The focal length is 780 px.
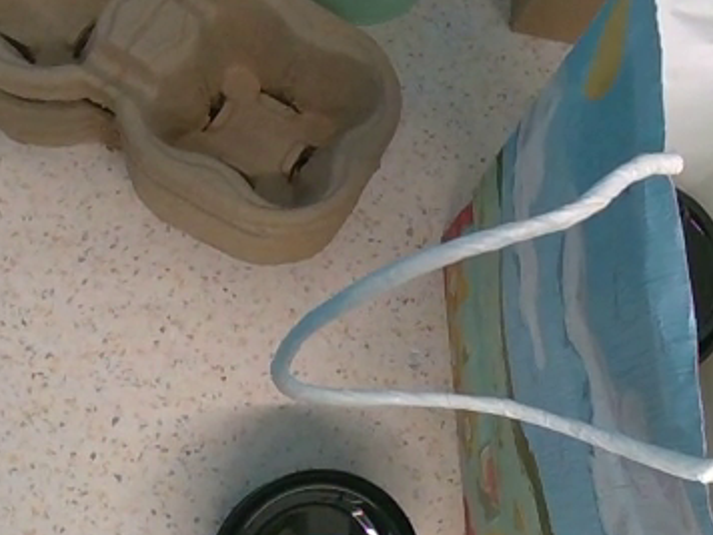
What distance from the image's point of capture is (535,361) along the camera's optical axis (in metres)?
0.250

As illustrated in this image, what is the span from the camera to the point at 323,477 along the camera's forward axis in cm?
33.4

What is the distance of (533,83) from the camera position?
46.9 centimetres

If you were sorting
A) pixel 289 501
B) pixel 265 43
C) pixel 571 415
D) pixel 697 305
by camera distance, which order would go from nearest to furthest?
1. pixel 571 415
2. pixel 697 305
3. pixel 289 501
4. pixel 265 43

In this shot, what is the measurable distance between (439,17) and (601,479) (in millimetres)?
338

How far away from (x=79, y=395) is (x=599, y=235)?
282 mm

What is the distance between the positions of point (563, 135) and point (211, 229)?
174 mm

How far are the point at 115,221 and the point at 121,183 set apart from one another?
2.1 centimetres

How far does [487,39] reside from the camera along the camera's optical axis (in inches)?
18.63

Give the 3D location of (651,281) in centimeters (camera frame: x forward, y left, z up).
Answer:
(16.3, -6.4, -0.3)

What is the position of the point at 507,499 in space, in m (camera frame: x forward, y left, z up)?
(0.307, -0.062, -0.095)

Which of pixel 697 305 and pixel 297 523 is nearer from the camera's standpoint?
pixel 697 305

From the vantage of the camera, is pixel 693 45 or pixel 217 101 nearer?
pixel 693 45

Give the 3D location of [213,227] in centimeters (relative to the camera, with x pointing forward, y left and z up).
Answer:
(34.8, 6.1, 1.6)

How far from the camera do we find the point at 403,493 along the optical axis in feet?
1.282

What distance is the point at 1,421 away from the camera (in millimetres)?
377

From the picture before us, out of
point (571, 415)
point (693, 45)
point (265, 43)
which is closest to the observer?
point (571, 415)

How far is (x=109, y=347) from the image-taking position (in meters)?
0.393

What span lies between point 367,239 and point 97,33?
0.533 ft

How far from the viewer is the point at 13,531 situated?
36.4 cm

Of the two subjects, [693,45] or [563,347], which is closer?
[563,347]

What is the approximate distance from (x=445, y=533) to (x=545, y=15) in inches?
11.78

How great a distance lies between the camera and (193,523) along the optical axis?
37.4 cm
